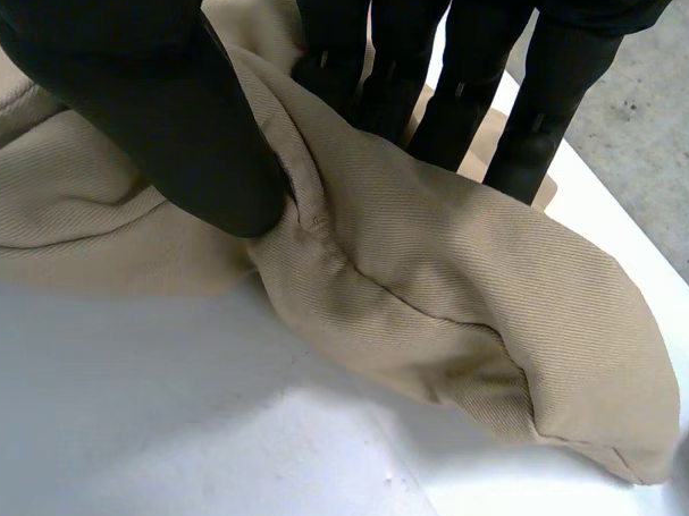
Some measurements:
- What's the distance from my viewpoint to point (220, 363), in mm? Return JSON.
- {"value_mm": 126}
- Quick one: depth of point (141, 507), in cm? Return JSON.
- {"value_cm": 9.8}
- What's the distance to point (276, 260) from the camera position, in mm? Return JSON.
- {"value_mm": 124}
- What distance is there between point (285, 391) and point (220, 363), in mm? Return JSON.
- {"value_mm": 22}
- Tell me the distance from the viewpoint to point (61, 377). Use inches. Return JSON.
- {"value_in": 4.0}
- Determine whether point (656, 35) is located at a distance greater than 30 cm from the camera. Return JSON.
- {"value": true}
